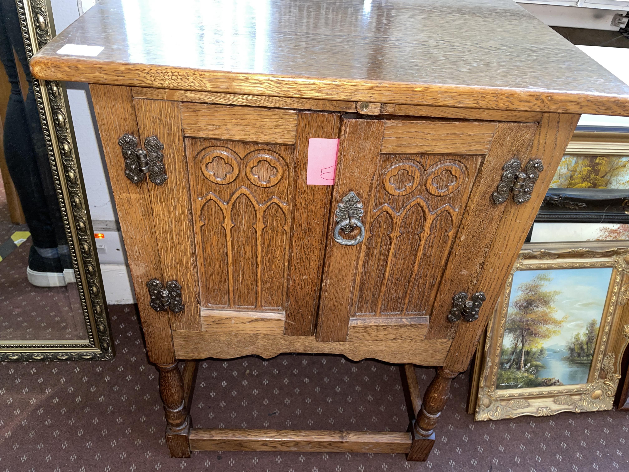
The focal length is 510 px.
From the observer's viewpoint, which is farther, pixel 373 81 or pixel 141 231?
pixel 141 231

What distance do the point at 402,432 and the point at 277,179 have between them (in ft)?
3.38

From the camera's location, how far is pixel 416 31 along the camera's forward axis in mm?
1126

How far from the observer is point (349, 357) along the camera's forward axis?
51.4 inches

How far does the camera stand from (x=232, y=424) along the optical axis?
1694mm

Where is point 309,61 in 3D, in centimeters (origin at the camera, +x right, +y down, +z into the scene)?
(-1, -31, 90)

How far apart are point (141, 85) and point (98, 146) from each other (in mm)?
943

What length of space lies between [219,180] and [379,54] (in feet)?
1.28

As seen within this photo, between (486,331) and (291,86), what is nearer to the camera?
(291,86)

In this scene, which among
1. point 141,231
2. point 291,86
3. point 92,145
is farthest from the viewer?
point 92,145

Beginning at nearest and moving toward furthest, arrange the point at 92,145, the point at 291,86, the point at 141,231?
1. the point at 291,86
2. the point at 141,231
3. the point at 92,145

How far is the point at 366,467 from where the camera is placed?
1607mm

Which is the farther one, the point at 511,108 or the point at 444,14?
the point at 444,14

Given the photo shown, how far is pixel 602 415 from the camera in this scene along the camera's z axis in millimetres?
1807

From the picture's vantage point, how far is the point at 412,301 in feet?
3.98

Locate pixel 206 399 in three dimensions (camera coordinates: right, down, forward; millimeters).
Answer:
(-377, 570, 1771)

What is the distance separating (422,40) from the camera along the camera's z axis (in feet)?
3.51

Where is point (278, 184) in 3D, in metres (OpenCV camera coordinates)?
(-0.07, -0.10, 1.00)

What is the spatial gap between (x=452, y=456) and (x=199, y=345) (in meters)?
0.94

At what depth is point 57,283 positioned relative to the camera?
67.8 inches

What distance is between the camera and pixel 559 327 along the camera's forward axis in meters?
1.77

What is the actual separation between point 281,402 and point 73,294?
810 millimetres

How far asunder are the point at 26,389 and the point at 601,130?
2.07m
